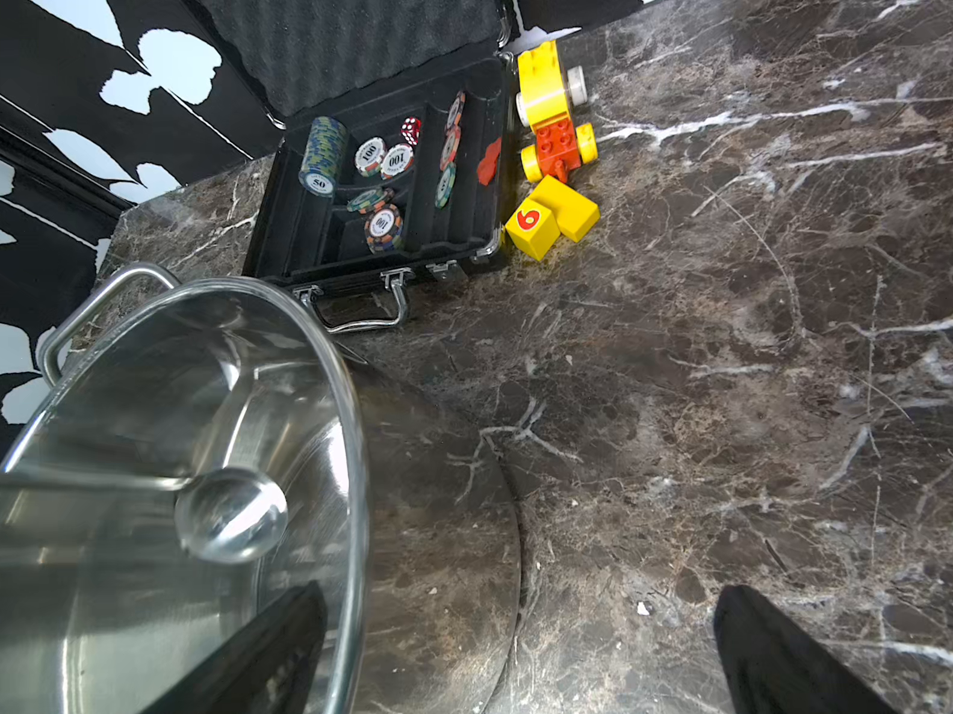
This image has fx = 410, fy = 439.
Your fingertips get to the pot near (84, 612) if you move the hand 25.5 cm to the left, 13.8 cm down and 8.9 cm forward.
